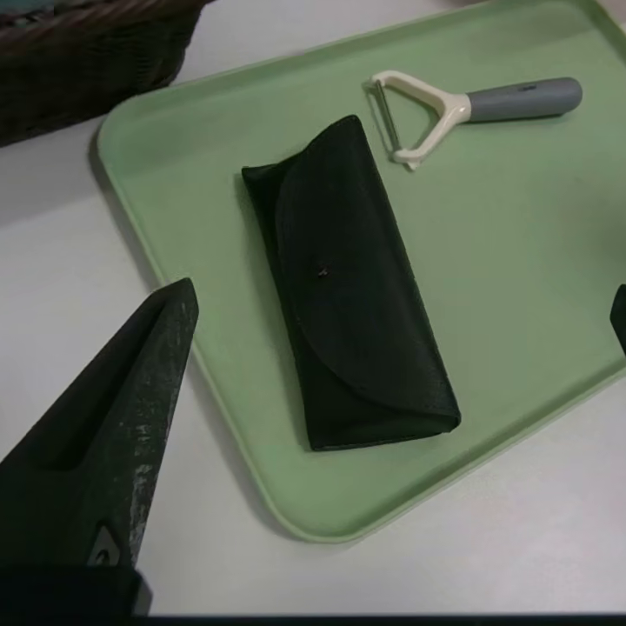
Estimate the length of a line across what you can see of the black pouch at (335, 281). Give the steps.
True size ≈ 15.5 cm
Opposite edges: (293, 154), (389, 442)
Size in pixels = √((389 − 293)² + (442 − 154)²) = 304 px
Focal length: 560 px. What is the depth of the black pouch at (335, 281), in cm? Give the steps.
Distance from the camera = focal length × true size ÷ size in pixels = 560 × 15.5 ÷ 304 = 28.6 cm
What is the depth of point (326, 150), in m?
0.29
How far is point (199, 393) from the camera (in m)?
0.28
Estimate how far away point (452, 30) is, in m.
0.40
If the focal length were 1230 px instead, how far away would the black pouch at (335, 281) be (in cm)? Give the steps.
Distance from the camera = focal length × true size ÷ size in pixels = 1230 × 15.5 ÷ 304 = 62.7 cm
